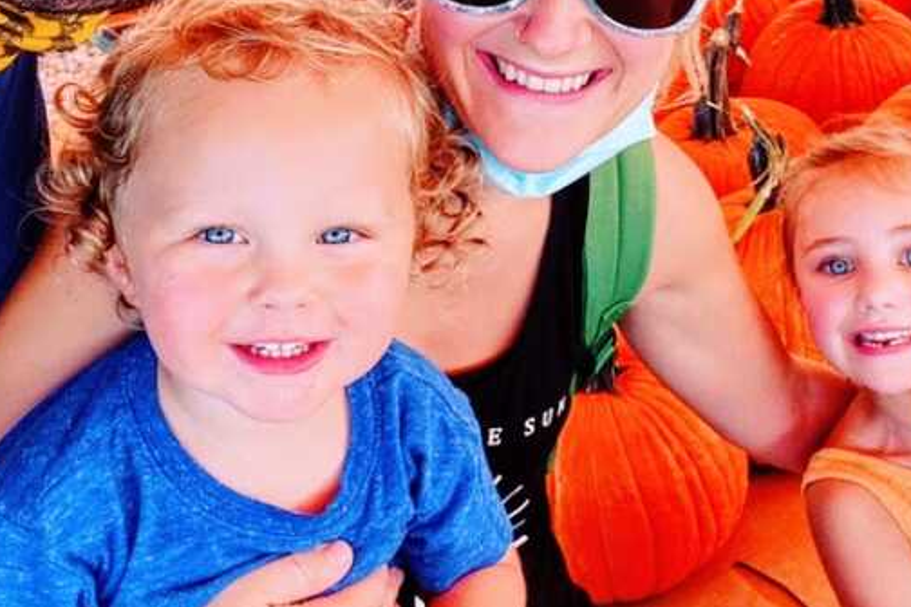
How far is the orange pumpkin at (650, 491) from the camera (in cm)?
174.2
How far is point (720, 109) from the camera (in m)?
2.104
